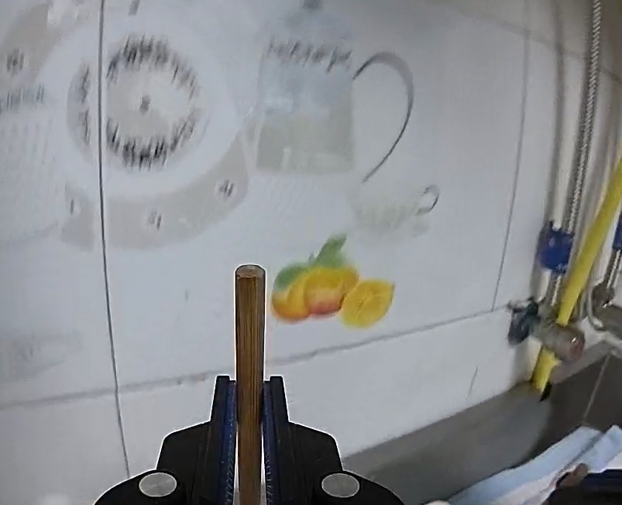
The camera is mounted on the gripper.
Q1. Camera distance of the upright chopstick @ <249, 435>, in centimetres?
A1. 11.1 centimetres

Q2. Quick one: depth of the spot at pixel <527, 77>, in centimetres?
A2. 36.2 centimetres

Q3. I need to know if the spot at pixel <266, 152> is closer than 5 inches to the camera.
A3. no

